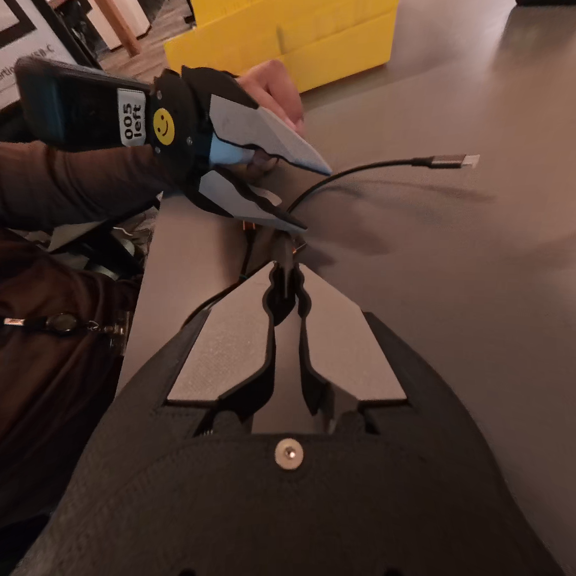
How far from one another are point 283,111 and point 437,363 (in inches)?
8.62

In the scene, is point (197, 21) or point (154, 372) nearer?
point (154, 372)

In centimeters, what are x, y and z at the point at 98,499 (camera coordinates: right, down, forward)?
(-3.6, 4.1, 4.6)

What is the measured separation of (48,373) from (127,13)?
6069mm

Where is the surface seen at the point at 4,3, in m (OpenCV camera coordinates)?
(-0.540, -0.542, 0.460)

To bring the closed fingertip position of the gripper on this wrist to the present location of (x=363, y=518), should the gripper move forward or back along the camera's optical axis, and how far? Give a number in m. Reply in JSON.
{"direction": "back", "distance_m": 0.111}

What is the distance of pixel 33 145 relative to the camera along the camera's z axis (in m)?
0.313

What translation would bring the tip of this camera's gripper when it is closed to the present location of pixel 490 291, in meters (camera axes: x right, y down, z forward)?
(0.136, 0.017, 0.009)

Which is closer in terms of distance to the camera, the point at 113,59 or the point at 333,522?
the point at 333,522

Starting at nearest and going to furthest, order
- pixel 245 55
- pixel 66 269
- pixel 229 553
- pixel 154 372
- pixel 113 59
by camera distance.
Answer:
pixel 229 553 → pixel 154 372 → pixel 245 55 → pixel 66 269 → pixel 113 59

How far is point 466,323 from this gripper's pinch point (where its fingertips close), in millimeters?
122

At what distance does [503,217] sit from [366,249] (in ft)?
0.331

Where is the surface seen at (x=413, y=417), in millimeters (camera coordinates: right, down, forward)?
(31, 32, 61)

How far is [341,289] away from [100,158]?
34.0 centimetres

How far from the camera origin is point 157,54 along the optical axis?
135.07 inches

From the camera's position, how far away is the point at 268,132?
0.162 meters

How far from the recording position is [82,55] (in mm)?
524

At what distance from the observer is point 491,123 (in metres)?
0.228

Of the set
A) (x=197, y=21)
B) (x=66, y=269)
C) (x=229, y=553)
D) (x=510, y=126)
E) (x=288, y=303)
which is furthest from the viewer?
(x=197, y=21)

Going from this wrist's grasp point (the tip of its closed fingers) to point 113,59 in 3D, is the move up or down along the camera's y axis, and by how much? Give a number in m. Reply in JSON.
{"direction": "up", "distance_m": 3.617}

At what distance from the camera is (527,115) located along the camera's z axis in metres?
0.221

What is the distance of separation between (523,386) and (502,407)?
17mm

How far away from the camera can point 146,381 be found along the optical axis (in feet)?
0.224

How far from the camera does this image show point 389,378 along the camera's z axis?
0.229 feet

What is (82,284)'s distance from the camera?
35.7 cm

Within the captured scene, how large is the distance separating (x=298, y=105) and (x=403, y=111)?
142mm
